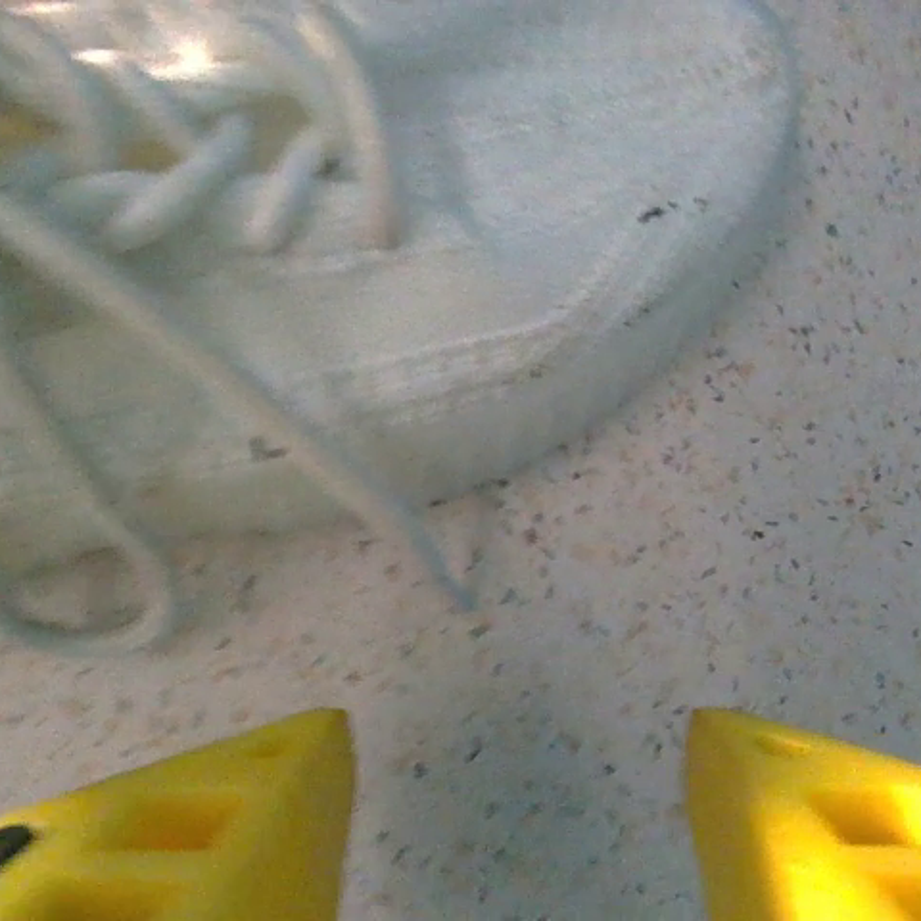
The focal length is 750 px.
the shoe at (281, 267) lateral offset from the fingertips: 3.5 cm to the left
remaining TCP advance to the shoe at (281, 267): 4.3 cm
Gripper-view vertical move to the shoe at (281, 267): up
